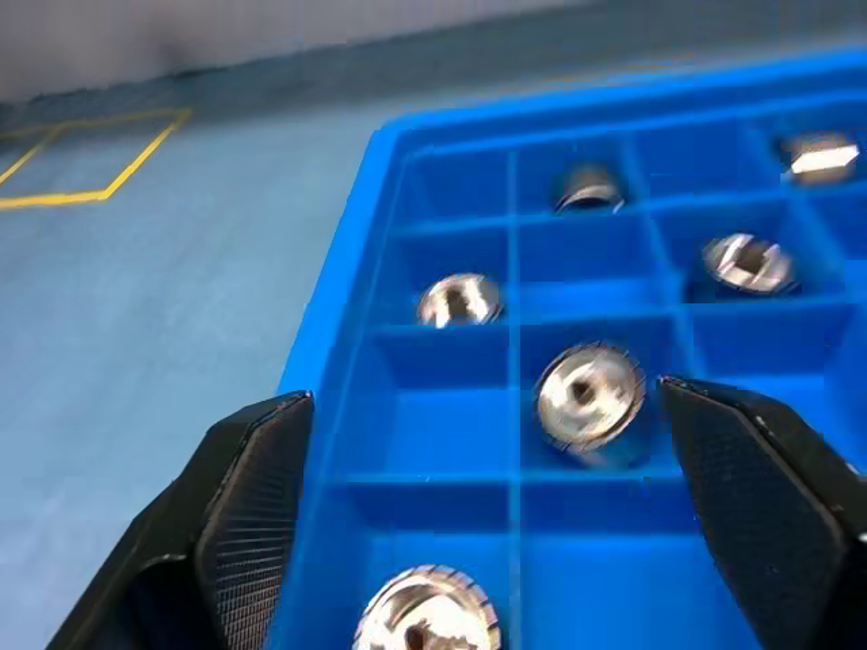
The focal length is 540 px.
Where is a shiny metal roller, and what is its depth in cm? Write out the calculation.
Location: (431, 608)
Edge pixels: (367, 607), (492, 607)
Size in the image = 492 - 367 = 125 px
Physical size: about 3.2 cm
Distance from the camera = focal length * physical size / size in the image = 540 * 3.2 / 125 = 13.8 cm
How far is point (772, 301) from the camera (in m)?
0.166
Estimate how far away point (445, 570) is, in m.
0.141
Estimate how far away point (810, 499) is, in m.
0.063
